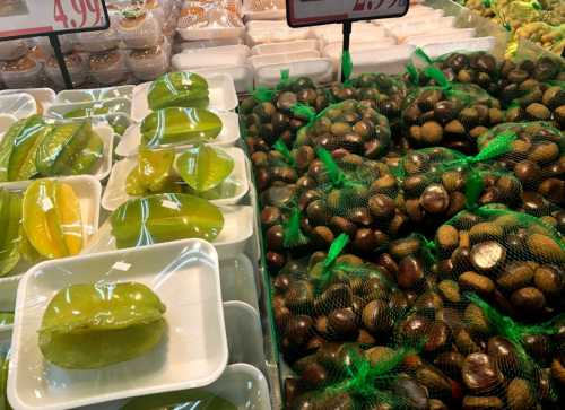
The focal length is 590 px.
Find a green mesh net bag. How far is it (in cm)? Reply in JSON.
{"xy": [455, 182], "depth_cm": 73.1}
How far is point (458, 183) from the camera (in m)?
0.730
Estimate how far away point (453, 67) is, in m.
0.997
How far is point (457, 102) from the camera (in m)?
0.856
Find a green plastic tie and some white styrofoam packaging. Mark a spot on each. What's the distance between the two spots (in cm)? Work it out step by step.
Green plastic tie: at (331, 260), depth ≈ 68.3 cm
White styrofoam packaging: at (222, 244), depth ≈ 66.6 cm
Gap in the image plane ≈ 12.6 cm
Depth gap = 68.3 - 66.6 = 1.7 cm
Total distance = sqrt(gap in the image plane^2 + depth gap^2) = sqrt(12.6^2 + 1.7^2) = 12.7 cm
